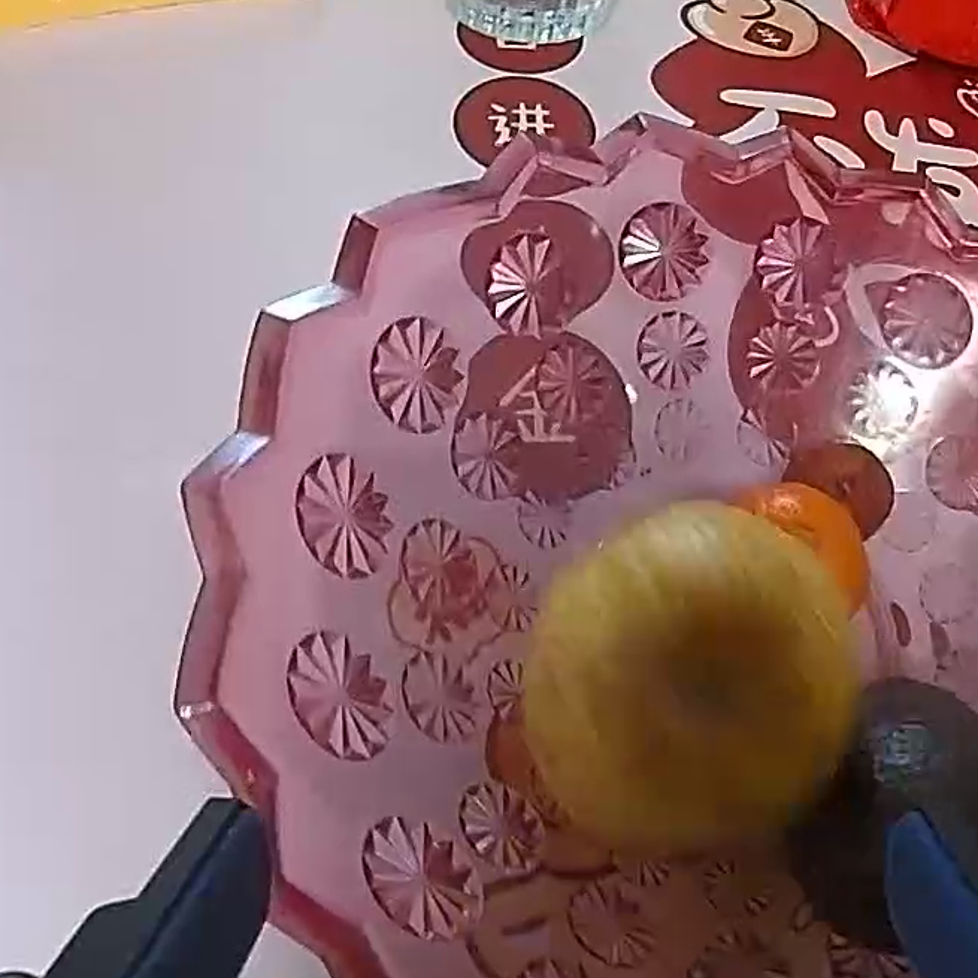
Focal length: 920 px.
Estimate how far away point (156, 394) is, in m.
0.27
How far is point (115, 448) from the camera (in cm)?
25.6
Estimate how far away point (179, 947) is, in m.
0.09
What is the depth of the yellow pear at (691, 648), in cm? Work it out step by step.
Physical size ≈ 7.4 cm
Endpoints: (691, 500), (691, 854)
Size in pixels = 854 − 500 = 354 px
Depth = focal length × physical size / size in pixels = 920 × 7.4 / 354 = 19.2 cm
